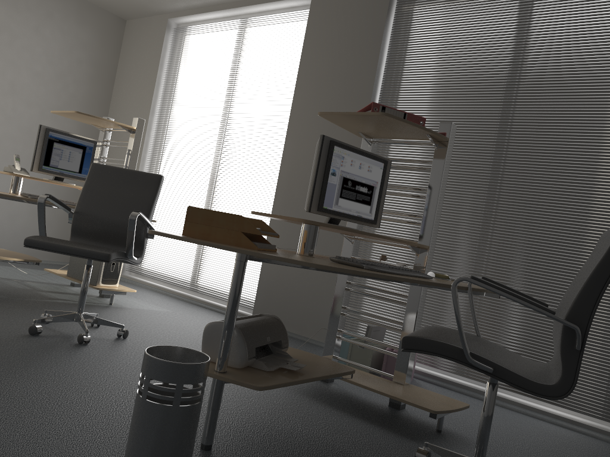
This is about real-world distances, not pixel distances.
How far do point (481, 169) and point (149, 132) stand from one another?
375 centimetres

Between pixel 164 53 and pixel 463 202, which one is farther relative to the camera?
pixel 164 53

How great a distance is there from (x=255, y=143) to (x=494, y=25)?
92.5 inches

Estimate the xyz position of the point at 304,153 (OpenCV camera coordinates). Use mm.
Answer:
(-8, -641, 4494)

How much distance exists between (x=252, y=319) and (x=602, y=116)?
2.54 m

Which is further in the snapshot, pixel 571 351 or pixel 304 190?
pixel 304 190

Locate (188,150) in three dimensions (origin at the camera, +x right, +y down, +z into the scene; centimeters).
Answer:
(-125, -84, 566)

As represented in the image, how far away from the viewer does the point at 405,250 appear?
3903 millimetres

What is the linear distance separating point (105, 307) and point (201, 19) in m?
3.33

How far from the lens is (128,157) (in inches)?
178

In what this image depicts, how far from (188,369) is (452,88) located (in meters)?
3.04

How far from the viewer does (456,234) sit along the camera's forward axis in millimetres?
3703

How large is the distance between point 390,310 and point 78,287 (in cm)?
282

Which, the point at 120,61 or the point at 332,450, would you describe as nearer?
the point at 332,450

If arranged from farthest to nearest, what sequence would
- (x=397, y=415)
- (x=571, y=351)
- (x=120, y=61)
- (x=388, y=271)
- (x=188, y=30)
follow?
(x=120, y=61) > (x=188, y=30) > (x=397, y=415) > (x=388, y=271) > (x=571, y=351)

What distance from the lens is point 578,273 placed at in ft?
6.61

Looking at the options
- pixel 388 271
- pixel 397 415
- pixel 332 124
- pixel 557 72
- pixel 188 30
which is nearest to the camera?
pixel 388 271

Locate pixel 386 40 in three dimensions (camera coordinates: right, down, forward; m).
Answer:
(0.66, -1.51, 4.23)

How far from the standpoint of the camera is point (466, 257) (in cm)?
364

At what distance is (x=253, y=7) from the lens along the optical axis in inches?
202

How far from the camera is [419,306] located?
281 centimetres

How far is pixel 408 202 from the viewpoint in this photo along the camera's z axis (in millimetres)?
3940

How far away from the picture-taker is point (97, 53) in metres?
6.10
